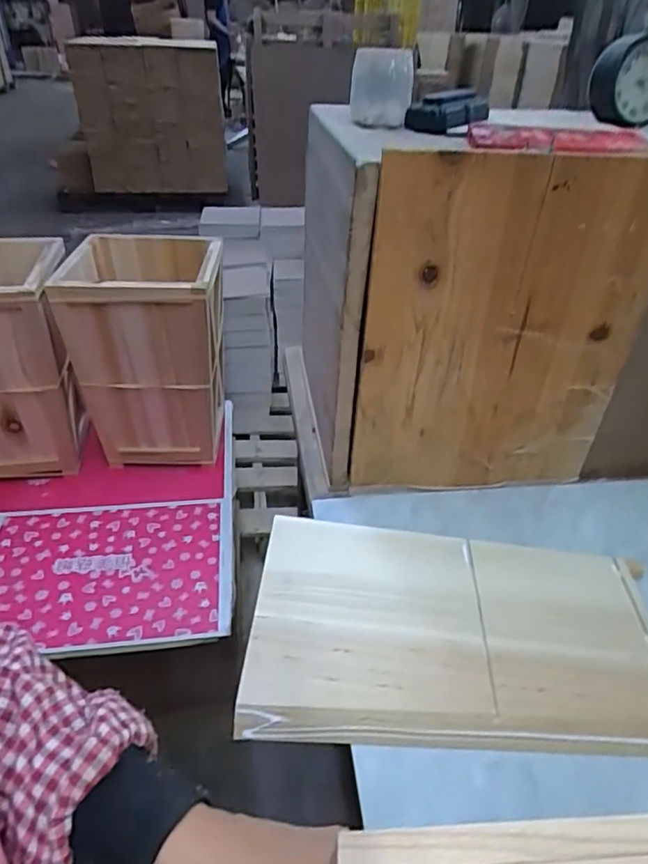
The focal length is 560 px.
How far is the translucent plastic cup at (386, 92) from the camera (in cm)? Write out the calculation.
Opposite edges: (380, 47), (380, 127)
True size ≈ 8.4 cm
Size in pixels = 127 − 47 = 80 px
Distance = focal length × true size ÷ size in pixels = 560 × 8.4 ÷ 80 = 58.8 cm
